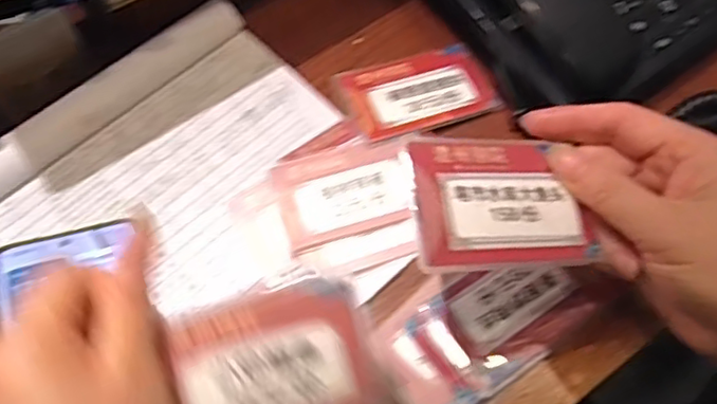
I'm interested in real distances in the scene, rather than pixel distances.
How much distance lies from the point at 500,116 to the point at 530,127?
0.332ft

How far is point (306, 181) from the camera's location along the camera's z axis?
0.376 m

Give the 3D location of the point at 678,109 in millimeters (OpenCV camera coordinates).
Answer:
(192, -56, 397)

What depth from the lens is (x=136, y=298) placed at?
24.6cm

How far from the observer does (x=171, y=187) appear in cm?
38.3

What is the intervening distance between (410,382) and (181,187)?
170mm

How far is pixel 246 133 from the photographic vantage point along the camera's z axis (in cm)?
40.0

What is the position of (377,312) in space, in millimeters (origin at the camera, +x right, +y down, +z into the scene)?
(10, 59, 352)

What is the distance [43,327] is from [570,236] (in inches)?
8.15

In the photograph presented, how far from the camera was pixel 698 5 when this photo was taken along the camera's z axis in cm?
40.7

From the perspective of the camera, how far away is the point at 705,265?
0.845 feet

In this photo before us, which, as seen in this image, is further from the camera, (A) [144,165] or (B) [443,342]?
(A) [144,165]

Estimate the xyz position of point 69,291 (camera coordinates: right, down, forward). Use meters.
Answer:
(-0.106, 0.033, 0.242)

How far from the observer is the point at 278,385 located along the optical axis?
0.847 feet

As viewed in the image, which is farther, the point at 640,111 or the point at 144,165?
the point at 144,165

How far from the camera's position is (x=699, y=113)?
39.5 cm

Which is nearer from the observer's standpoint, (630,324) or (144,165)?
(630,324)

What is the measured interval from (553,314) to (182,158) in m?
0.228

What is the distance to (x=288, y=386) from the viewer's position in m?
0.258

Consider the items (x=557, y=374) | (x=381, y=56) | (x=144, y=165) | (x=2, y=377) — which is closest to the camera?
(x=2, y=377)

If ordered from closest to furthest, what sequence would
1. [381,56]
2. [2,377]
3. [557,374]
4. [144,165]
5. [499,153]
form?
[2,377] < [499,153] < [557,374] < [144,165] < [381,56]

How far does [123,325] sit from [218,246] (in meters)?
0.131

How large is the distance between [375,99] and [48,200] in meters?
0.202
